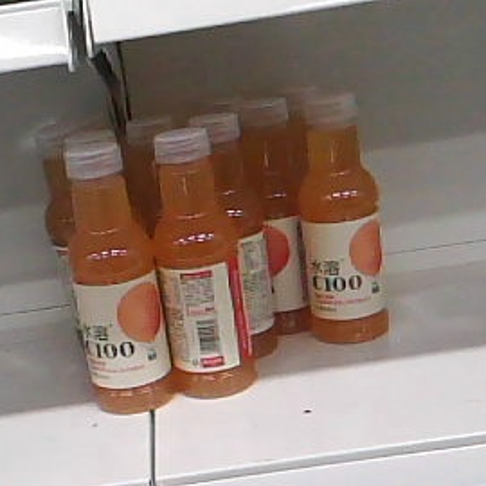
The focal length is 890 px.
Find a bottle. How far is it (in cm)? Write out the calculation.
Location: (195, 240)
Edges: (176, 129), (220, 396)
Apparent size = √((220 - 176)² + (396 - 129)²) = 271 px
True size ≈ 19.7 cm
Distance = focal length · true size / apparent size = 890 · 19.7 / 271 = 64.7 cm
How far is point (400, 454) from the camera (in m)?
0.57
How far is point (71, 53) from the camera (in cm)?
45.8
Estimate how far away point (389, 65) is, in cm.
81.2
